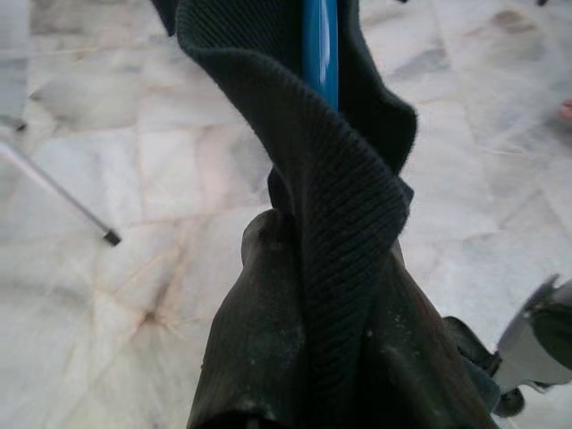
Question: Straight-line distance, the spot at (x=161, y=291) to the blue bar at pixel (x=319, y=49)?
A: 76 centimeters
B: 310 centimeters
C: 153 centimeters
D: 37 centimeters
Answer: A: 76 centimeters

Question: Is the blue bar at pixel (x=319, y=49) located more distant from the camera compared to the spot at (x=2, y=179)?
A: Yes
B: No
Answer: B: No

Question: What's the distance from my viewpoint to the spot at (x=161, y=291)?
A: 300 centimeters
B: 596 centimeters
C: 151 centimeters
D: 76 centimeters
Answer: D: 76 centimeters

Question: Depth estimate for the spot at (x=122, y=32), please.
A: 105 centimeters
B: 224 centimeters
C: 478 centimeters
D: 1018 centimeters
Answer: A: 105 centimeters

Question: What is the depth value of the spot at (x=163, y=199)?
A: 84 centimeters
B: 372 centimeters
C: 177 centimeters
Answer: A: 84 centimeters

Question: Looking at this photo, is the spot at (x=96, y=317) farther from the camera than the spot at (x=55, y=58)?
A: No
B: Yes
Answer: A: No

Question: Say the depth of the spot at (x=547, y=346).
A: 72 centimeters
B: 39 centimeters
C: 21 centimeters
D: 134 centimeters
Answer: B: 39 centimeters

